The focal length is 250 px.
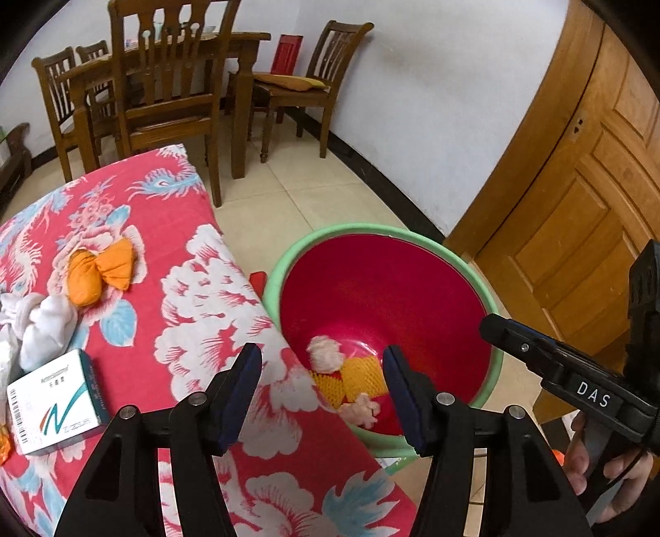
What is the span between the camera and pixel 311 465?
0.383 ft

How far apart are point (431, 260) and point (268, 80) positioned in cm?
140.3

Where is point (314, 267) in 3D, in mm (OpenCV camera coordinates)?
(-11, -17, 288)

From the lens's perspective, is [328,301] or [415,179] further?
[415,179]

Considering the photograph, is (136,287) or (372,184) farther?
(372,184)

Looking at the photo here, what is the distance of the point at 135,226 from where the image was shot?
0.186 meters

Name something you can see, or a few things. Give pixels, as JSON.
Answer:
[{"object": "orange wad", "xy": [101, 271]}]

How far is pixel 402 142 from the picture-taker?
1073mm

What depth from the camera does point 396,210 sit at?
1.260m

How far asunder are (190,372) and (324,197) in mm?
1190

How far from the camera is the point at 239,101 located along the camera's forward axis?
82.3cm

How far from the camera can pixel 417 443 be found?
0.064 meters

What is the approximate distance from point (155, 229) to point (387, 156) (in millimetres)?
1267

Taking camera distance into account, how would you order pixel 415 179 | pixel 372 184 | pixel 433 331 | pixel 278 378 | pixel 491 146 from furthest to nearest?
pixel 372 184, pixel 415 179, pixel 491 146, pixel 433 331, pixel 278 378

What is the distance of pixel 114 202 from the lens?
19.7 cm

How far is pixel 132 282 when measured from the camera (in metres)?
0.154

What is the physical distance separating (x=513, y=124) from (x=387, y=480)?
104.0 cm

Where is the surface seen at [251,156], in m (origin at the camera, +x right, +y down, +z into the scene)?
(-0.430, -0.739, 1.325)
